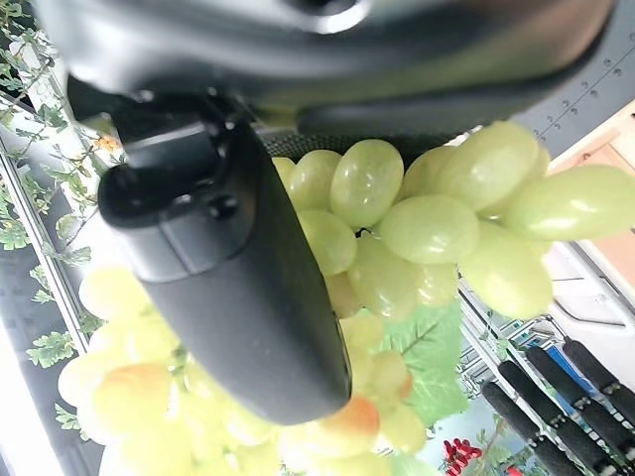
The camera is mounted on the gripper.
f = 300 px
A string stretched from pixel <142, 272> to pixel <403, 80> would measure 5.7 cm.
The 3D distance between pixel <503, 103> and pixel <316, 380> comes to 7.6 cm.
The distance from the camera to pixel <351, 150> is 9.1 cm.
